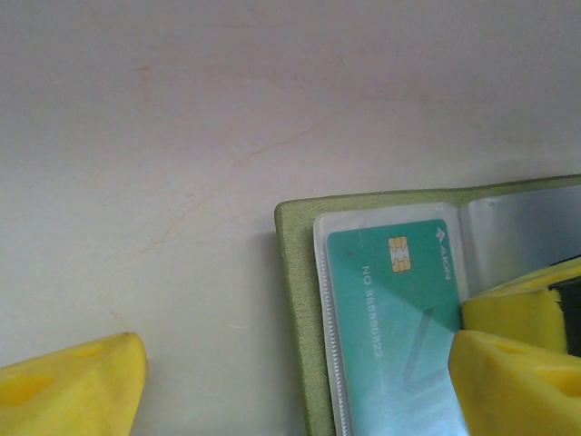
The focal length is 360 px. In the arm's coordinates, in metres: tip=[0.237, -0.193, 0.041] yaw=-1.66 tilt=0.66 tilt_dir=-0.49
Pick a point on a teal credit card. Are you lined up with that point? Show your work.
Teal credit card: pixel (394, 285)
Going straight down, the gripper lands at: (273, 333)
Gap right in the picture: about 0.035 m
Gap up in the picture: about 0.016 m
Picture right, in the arm's axes = (cos(yaw), sin(yaw)) = (cos(-1.66), sin(-1.66)) = (-0.089, -0.996)
Picture up, in the arm's axes = (-sin(yaw), cos(yaw)) = (0.996, -0.089)
Move = gap right * picture right + gap up * picture up = 0.035 * (-0.089, -0.996) + 0.016 * (0.996, -0.089) = (0.013, -0.036) m
Target = tip + move = (0.237, -0.193) + (0.013, -0.036) = (0.250, -0.229) m
Distance to move = sqrt(0.013^2 + (-0.036)^2) = 0.038 m
Lined up (within 0.02 m)? 0.038 >= 0.02, so no
